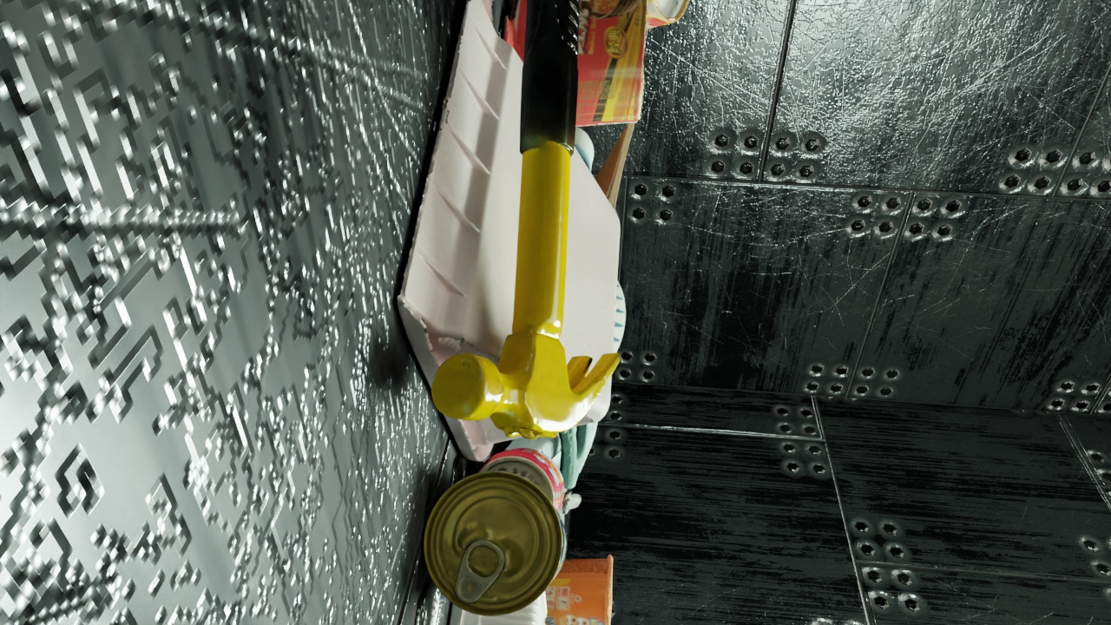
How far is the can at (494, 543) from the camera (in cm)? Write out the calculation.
Opposite edges: (495, 471), (495, 616)
Real size ≈ 8.7 cm
Size in the image = 616 - 471 = 145 px
Focal length ≈ 800 px
Distance from the camera = focal length × real size / size in the image = 800 × 8.7 / 145 = 48.0 cm
